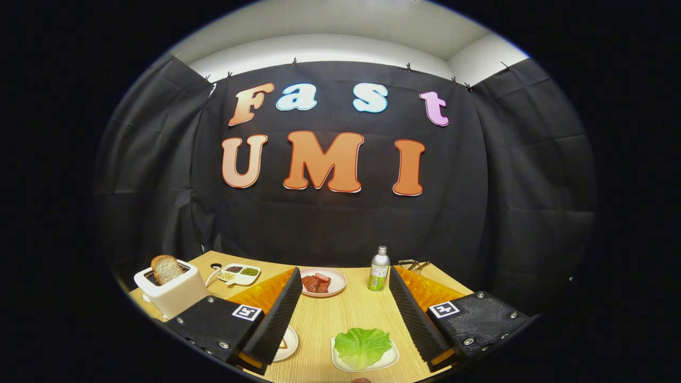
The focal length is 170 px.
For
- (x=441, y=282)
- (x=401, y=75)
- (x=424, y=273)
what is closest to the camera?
(x=441, y=282)

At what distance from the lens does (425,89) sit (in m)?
0.795

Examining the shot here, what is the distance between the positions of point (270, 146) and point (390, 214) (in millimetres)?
721

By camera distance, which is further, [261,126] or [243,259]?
[261,126]

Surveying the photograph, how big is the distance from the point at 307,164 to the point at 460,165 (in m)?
0.831

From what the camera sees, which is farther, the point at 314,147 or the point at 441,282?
the point at 314,147

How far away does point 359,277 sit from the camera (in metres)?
0.647

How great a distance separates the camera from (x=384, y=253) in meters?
0.527

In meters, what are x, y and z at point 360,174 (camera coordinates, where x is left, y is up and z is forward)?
(-0.070, 0.130, 0.802)

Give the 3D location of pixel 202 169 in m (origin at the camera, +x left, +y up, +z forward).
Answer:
(0.905, 0.212, 0.814)

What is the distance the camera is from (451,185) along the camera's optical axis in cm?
81.9

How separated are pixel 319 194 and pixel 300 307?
556mm

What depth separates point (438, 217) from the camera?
826mm

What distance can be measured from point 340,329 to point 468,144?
1177 mm

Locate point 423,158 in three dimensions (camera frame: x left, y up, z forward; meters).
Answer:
(-0.397, 0.233, 0.809)

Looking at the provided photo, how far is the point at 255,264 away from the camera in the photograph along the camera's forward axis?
2.167 feet

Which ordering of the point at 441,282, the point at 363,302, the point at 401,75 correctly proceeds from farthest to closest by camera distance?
the point at 401,75, the point at 441,282, the point at 363,302

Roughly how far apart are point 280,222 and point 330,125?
60.0 centimetres

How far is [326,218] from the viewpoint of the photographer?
816 millimetres

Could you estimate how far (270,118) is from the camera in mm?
794

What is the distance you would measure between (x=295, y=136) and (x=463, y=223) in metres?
1.050

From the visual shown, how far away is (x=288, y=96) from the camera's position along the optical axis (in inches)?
30.89

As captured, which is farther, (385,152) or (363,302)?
(385,152)
